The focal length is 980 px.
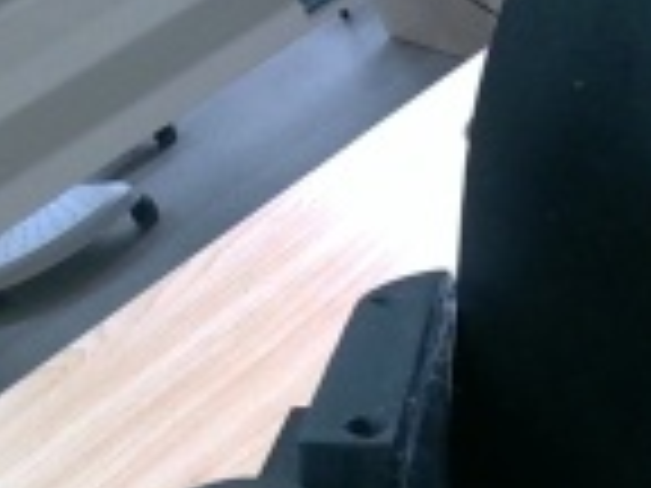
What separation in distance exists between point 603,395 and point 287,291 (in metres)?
0.43

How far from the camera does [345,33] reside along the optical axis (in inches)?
94.41

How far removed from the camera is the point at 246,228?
1.892ft

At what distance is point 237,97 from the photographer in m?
2.37

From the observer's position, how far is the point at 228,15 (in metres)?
1.58

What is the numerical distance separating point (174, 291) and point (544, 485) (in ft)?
1.58

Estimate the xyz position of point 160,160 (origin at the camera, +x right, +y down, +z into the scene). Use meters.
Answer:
(-0.343, -0.179, 2.262)

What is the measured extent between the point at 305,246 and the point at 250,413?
4.60 inches

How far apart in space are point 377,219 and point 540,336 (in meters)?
0.44

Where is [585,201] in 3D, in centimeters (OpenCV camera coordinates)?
(2.1, -0.4, 7.9)

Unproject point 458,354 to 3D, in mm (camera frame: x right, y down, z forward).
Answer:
(13, 11, 95)

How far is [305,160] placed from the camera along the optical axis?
6.482 feet

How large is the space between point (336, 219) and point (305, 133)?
5.068ft

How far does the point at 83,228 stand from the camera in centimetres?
196.5

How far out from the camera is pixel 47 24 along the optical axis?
4.793ft

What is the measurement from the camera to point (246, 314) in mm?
508

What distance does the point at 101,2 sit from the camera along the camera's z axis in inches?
58.49
